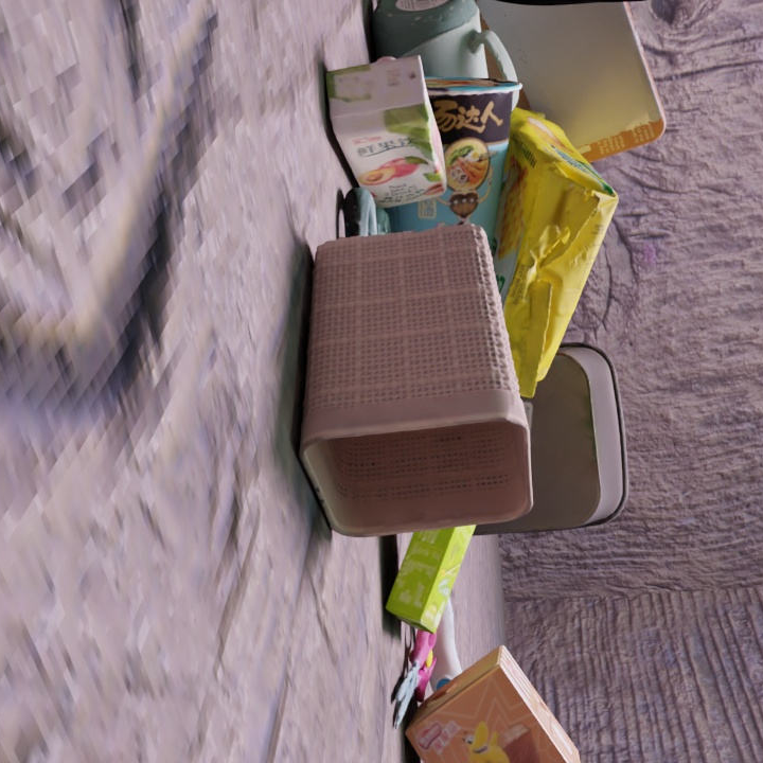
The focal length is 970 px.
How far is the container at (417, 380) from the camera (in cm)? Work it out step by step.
Endpoints: (411, 231), (411, 532)
True size ≈ 13.3 cm
Apparent size = 532 - 231 = 301 px
Depth = focal length × true size / apparent size = 970 × 13.3 / 301 = 42.9 cm
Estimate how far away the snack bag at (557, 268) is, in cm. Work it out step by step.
Endpoints: (561, 129), (526, 398)
True size ≈ 20.6 cm
Apparent size = √((561 - 526)² + (398 - 129)²) = 271 px
Depth = focal length × true size / apparent size = 970 × 20.6 / 271 = 73.7 cm
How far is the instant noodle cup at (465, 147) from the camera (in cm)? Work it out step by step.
Endpoints: (457, 79), (432, 228)
True size ≈ 10.6 cm
Apparent size = √((457 - 432)² + (228 - 79)²) = 151 px
Depth = focal length × true size / apparent size = 970 × 10.6 / 151 = 68.1 cm
